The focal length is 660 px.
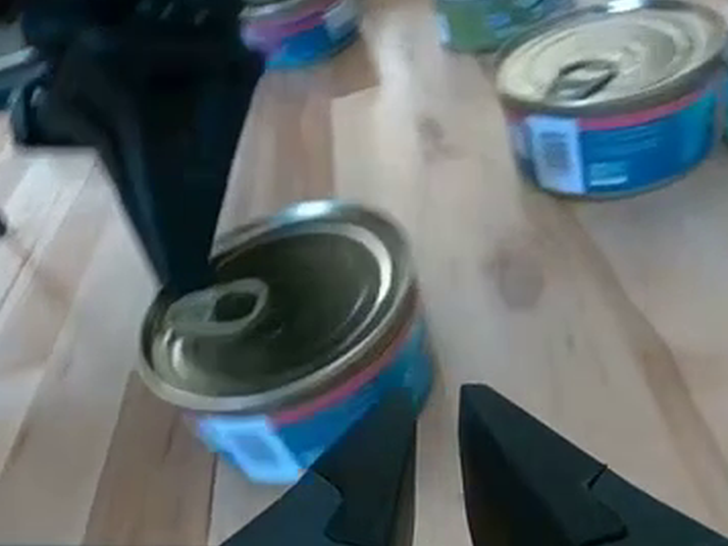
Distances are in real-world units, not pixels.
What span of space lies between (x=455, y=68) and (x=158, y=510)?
11.36 inches

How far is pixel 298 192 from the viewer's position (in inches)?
12.91

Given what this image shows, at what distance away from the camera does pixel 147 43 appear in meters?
0.202

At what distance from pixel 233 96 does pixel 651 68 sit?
147 millimetres

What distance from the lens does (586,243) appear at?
23.7 centimetres

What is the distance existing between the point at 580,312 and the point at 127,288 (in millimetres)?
204

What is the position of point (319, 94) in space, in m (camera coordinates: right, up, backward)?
(-0.027, 0.110, -0.415)

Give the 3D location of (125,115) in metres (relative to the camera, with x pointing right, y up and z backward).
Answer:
(-0.073, 0.049, -0.208)

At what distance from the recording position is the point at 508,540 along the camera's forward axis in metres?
0.077

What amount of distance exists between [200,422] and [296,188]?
17.4 cm

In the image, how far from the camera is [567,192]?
25.6 cm

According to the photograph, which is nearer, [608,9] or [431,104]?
[608,9]

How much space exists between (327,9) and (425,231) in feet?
0.775

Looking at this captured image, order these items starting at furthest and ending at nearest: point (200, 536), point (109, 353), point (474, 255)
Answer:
point (109, 353) > point (474, 255) > point (200, 536)

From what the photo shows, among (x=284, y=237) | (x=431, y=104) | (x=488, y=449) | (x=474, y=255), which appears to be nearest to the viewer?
(x=488, y=449)

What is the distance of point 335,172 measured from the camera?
0.334 metres

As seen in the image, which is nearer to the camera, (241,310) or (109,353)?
(241,310)

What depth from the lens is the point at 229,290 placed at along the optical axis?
0.685ft

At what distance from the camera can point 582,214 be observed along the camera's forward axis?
0.250 m

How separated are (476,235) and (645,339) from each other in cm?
8.3

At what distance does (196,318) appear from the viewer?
202 millimetres

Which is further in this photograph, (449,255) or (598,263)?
(449,255)

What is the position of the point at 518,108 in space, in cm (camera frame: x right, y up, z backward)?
(5.8, 6.1, -24.9)
